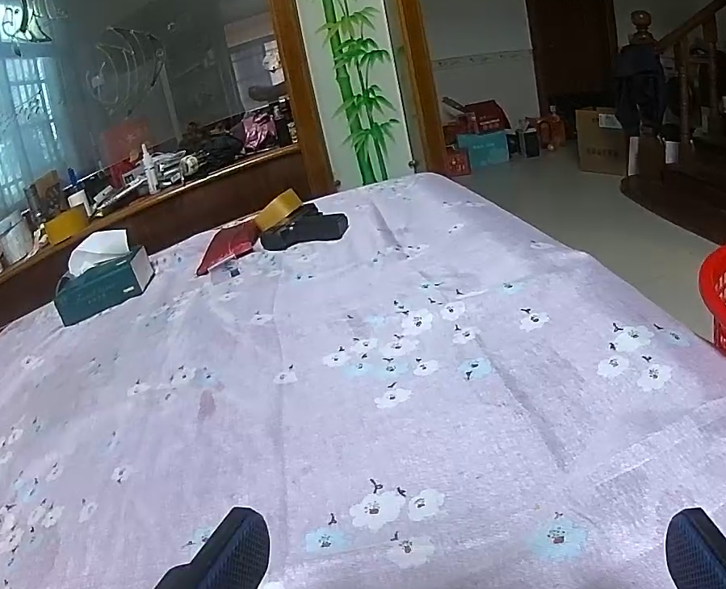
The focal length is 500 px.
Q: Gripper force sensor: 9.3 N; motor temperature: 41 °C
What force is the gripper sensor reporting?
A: The gripper force sensor reports 9.3 N.
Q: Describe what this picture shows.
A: A large table with a pale floral cloth and a few items at its far side stands in a home, with a cluttered ledge on the left and a staircase on the right.
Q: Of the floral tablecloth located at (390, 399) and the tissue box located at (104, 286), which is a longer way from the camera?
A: The tissue box.
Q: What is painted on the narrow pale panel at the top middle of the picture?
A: Green bamboo
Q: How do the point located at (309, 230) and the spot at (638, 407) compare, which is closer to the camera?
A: The spot at (638, 407).
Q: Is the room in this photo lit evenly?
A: No, the tabletop is bright while parts of the background are quite dark.
